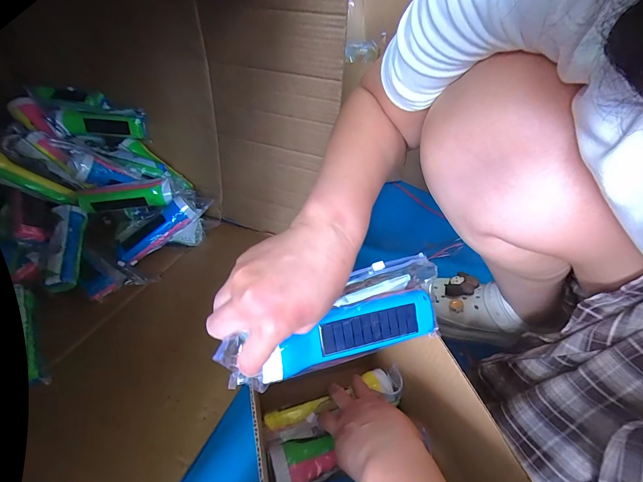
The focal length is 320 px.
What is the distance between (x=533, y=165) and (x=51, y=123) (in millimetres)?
814

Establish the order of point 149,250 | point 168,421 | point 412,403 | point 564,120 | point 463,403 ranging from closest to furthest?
point 564,120, point 463,403, point 412,403, point 168,421, point 149,250

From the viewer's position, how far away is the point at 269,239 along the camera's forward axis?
9.38 inches

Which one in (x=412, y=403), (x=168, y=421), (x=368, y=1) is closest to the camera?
(x=412, y=403)

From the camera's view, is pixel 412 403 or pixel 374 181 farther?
pixel 412 403

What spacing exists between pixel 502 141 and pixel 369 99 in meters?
0.157

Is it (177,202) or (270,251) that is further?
(177,202)

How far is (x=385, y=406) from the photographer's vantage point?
30.6 cm

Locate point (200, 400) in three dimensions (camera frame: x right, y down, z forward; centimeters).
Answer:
(-16.1, 21.2, 42.2)

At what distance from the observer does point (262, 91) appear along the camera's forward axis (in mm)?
544

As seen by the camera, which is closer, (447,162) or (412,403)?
(447,162)

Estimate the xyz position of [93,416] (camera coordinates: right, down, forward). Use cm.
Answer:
(-28.1, 21.5, 39.0)

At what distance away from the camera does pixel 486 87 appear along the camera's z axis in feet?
0.677

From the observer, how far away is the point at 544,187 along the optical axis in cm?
20.9

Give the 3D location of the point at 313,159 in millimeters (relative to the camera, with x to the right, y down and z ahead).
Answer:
(-15, -151, 585)

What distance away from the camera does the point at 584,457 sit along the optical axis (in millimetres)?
282

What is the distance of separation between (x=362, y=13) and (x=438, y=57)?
110.2cm

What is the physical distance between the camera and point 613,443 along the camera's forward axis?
23.7 cm

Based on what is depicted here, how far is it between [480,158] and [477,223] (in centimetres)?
5.6

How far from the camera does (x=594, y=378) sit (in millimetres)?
270

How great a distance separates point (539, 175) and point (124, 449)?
0.492 m

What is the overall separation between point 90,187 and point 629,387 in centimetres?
79.2

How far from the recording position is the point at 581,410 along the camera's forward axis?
0.913 ft
